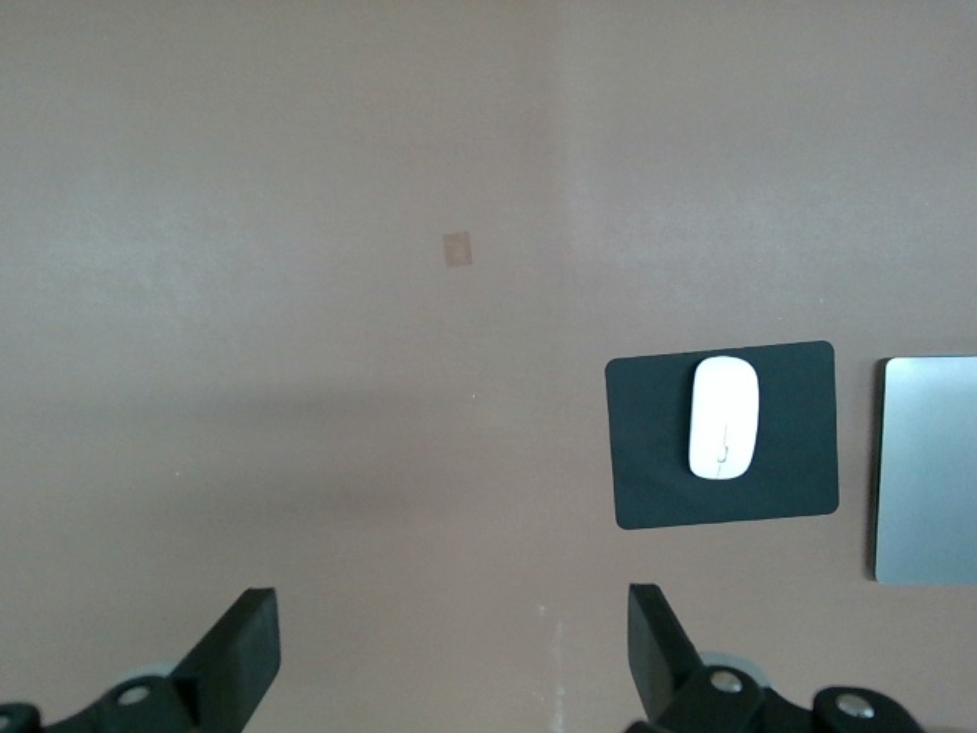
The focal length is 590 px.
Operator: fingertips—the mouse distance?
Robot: 43 centimeters
